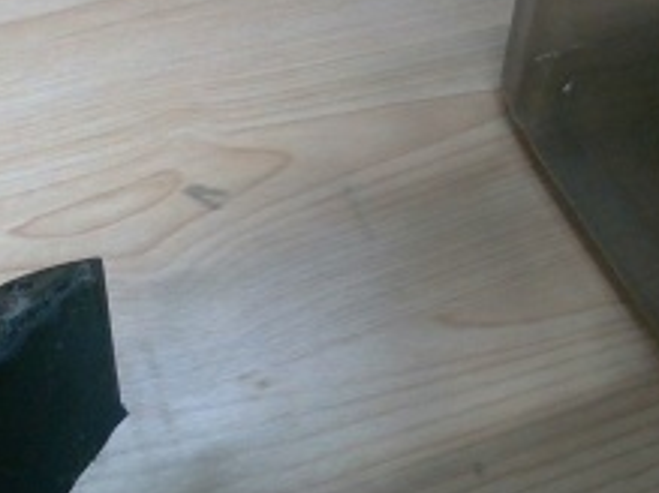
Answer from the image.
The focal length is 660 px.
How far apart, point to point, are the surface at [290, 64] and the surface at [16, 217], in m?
It comes to 0.075 meters.
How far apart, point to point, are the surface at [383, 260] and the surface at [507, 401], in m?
It comes to 0.040 meters.
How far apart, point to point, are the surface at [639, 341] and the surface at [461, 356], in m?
It comes to 0.039 meters.
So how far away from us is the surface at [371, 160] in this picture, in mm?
The camera is 157 millimeters from the surface at [371, 160].
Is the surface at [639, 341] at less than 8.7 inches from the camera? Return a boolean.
True
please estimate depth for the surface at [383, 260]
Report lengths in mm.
Its depth is about 144 millimeters.
